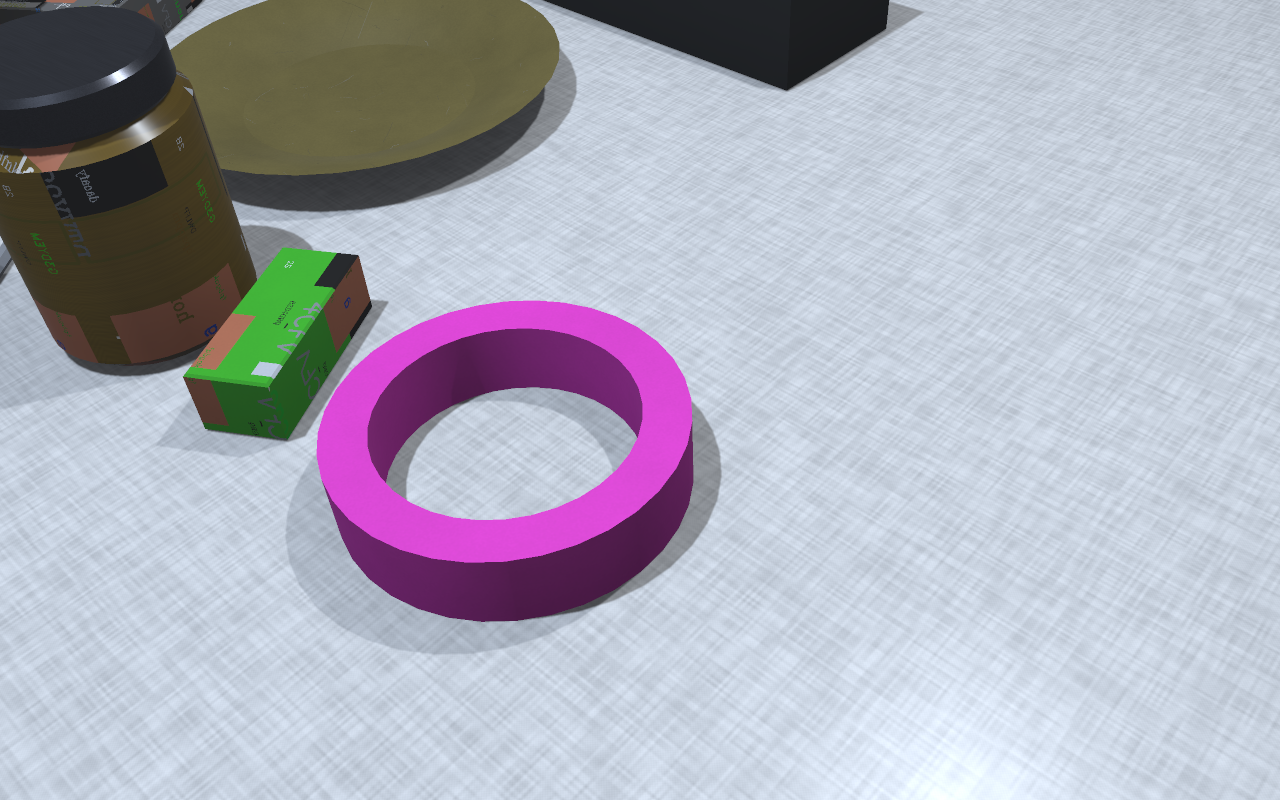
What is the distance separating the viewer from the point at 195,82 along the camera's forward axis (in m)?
0.493

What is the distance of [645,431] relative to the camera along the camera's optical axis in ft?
1.005

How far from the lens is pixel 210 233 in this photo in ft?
1.180

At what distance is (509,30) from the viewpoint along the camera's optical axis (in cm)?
51.4

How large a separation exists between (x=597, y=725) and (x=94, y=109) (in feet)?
0.711

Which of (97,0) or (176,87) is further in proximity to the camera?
(97,0)

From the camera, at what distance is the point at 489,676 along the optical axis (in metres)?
0.280

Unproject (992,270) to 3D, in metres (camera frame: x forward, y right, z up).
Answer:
(0.391, 0.121, 0.045)

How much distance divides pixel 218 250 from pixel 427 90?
6.46 inches

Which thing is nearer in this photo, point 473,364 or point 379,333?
point 473,364

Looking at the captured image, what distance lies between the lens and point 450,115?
480 mm

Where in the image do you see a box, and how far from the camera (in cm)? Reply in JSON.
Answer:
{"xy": [280, 344], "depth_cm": 34.2}

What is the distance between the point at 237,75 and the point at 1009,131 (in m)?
0.334

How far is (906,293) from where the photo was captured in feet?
1.258

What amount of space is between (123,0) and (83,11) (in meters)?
0.203

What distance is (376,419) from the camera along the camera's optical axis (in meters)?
0.321

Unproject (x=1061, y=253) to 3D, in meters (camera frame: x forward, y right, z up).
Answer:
(0.396, 0.147, 0.051)
